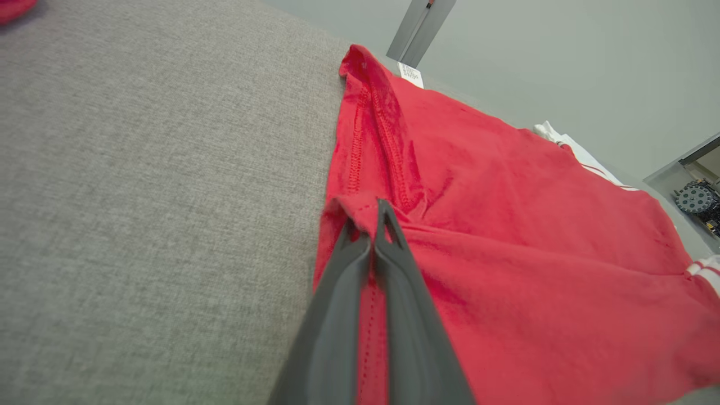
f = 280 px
Tell me how far into the scene pixel (491,356) sits, measured from the camera.
(a) 6.0 centimetres (b) 12.6 centimetres (c) 54.9 centimetres (d) 26.3 centimetres
(b)
which one closer to camera, pixel (306,16) or pixel (209,122)?
(a) pixel (209,122) (b) pixel (306,16)
(a)
Need to know if pixel (541,156) is further from the camera than pixel (503,96).
(a) No (b) Yes
(a)
I need the actual distance from pixel (503,96) to pixel (306,16), not the on-screen one.
(a) 49.0 centimetres (b) 86.2 centimetres (c) 151.6 centimetres
(a)
Guess how far pixel (212,246) is from the lens.
(a) 4.9 centimetres (b) 10.7 centimetres
(b)
Find the distance between pixel (120,68) and the camera.
(a) 13.9 centimetres (b) 9.5 centimetres
(a)
